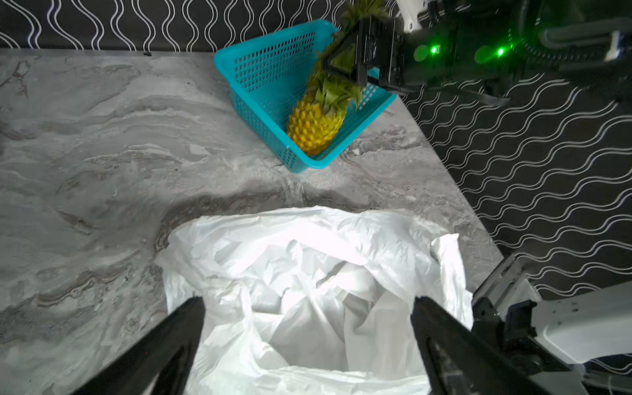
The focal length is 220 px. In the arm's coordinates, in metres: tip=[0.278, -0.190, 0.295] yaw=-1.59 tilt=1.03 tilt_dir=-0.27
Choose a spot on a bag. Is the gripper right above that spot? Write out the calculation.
Bag: at (308, 239)
Spot straight below the gripper: (250, 317)
Gap right in the picture ≈ 0.077 m
Gap up in the picture ≈ 0.094 m
Picture right, in the arm's axes = (cos(yaw), sin(yaw)) = (cos(-1.59), sin(-1.59)) = (-0.019, -1.000)
Picture up, in the arm's axes = (-sin(yaw), cos(yaw)) = (1.000, -0.019)
Move = gap right · picture right + gap up · picture up = 0.077 · (-0.019, -1.000) + 0.094 · (1.000, -0.019) = (0.093, -0.079) m
New position = tip + move = (0.278, -0.190) + (0.093, -0.079) = (0.371, -0.269) m
Distance to move = √(0.093² + (-0.079)²) = 0.122 m
Lined up (within 0.02 m)? 0.122 ≥ 0.02, so no
